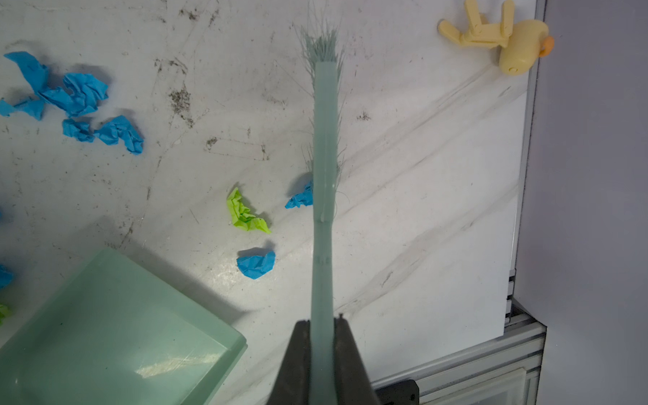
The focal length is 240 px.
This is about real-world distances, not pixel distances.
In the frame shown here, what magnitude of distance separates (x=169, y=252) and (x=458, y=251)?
0.31 meters

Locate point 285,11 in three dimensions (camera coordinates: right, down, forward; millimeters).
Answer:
(-31, -145, 190)

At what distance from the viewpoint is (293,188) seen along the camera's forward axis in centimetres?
22.9

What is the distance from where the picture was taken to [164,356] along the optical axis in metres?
0.21

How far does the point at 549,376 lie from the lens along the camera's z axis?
38.9 centimetres

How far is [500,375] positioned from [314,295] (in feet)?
1.45

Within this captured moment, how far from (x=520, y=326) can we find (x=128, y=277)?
1.659ft

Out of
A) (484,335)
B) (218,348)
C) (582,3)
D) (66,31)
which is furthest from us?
(484,335)

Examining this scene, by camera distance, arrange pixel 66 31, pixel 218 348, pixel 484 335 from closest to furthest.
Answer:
pixel 66 31, pixel 218 348, pixel 484 335

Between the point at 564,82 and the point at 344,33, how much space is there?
0.947 ft

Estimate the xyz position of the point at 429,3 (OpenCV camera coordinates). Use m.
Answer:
(0.096, -0.170, 0.217)

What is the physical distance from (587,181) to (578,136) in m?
0.05

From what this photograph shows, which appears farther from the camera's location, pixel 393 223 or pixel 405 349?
pixel 405 349

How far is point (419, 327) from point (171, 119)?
34.0cm

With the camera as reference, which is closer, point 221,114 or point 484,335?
point 221,114

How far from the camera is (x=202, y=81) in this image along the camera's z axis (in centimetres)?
18.8

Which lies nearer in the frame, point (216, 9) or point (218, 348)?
point (216, 9)

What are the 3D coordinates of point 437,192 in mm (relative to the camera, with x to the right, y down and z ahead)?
(124, -10, 270)

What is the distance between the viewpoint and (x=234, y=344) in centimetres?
23.5

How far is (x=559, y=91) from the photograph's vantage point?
30.2cm

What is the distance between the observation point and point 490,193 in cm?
28.8

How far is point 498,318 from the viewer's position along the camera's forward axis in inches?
13.55

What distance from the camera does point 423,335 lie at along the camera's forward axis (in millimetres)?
317
